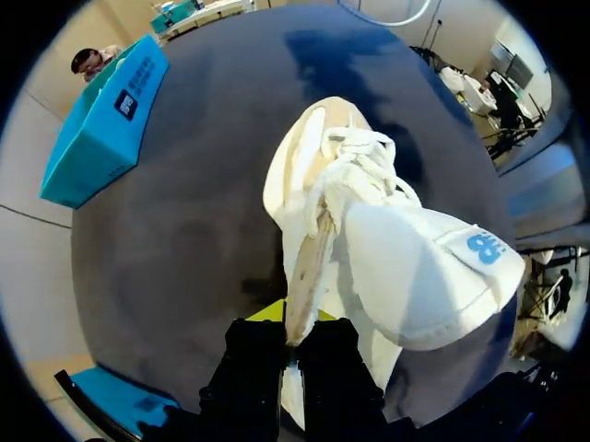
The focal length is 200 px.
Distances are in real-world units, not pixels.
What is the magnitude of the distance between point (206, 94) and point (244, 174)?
0.200m

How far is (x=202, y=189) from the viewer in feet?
0.748

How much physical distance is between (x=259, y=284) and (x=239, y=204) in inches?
3.70

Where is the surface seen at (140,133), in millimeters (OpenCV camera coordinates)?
(-288, -175, 253)

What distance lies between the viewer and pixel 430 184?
0.207 meters

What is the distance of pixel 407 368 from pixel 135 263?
16.05 inches

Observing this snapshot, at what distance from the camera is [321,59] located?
0.262 m

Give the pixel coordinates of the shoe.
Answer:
(406, 259)

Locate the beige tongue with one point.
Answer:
(309, 262)

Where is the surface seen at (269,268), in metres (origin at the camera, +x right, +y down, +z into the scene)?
(-0.025, 0.046, 0.205)

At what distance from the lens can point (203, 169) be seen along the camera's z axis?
0.764 feet

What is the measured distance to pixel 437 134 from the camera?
219 millimetres

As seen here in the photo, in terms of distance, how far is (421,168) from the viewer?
0.694 feet

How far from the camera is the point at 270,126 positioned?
0.237 meters

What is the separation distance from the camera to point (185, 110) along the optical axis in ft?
0.855

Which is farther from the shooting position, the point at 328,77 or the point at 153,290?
the point at 328,77

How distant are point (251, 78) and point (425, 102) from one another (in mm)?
309

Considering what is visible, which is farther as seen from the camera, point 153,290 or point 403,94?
point 403,94
